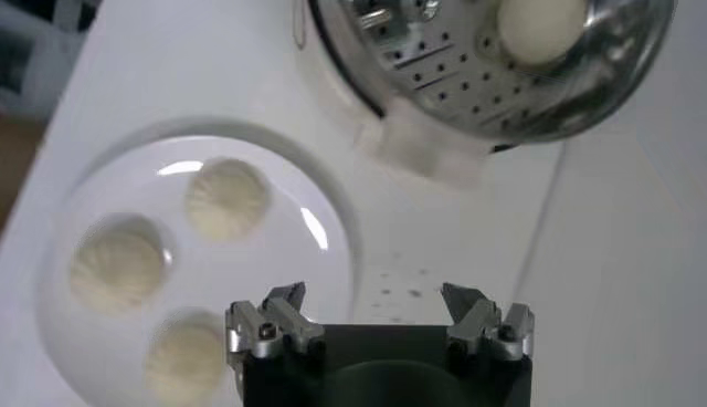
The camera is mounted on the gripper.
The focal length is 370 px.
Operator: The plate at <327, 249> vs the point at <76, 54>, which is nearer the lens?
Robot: The plate at <327, 249> is closest.
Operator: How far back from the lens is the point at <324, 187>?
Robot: Roughly 43.9 centimetres from the viewpoint.
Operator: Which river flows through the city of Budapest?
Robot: The Danube flows through Budapest.
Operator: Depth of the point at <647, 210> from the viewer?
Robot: Estimated at 57.3 centimetres.
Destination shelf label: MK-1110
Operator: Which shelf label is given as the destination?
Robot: MK-1110
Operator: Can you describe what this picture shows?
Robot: A robot gripper is held over a white table with a white plate of round, pale buns and a metal steamer with holes in its base, which has another bun in it.
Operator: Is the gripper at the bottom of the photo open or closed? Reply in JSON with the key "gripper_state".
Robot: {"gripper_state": "open"}
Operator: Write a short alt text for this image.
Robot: Gripper above a white table with pale buns on a plate and a metal steamer nearby.
